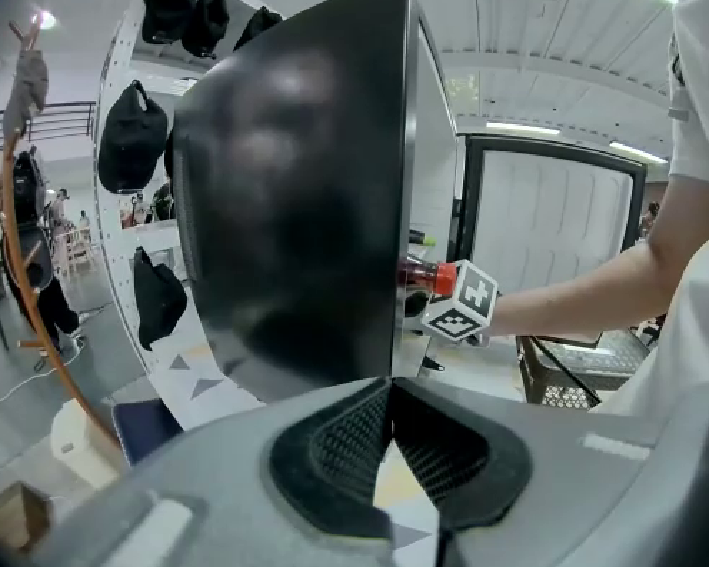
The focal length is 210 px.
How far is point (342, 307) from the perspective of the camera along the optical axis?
17.1cm

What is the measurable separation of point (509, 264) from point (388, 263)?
428mm

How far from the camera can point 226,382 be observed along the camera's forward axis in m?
0.398

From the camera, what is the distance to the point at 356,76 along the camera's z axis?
0.106 meters

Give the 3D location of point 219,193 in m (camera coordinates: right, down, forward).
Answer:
(-0.147, -0.093, 0.207)

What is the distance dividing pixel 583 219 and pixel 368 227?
1.644 feet

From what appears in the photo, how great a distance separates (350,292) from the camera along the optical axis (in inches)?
6.35

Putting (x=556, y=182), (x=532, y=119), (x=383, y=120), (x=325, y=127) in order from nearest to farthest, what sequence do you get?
(x=383, y=120) < (x=325, y=127) < (x=556, y=182) < (x=532, y=119)

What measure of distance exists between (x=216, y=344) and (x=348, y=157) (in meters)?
0.367

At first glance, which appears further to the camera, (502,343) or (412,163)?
(502,343)

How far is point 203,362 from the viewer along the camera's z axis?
1.457 ft

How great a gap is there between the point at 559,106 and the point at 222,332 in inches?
184.09

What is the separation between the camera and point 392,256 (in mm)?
135

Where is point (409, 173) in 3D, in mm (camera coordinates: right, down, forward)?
(33, -69, 122)

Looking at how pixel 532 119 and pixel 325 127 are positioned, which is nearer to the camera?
pixel 325 127

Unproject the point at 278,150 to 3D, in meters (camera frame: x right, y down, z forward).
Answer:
(-0.063, -0.103, 0.153)

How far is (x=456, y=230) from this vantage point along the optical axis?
0.457 m

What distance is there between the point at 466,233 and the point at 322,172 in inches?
15.89

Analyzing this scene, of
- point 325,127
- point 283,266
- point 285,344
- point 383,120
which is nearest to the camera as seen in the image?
point 383,120

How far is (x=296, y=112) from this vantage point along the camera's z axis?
13.4cm

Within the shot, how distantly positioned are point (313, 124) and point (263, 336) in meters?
0.220

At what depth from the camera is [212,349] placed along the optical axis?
365 mm
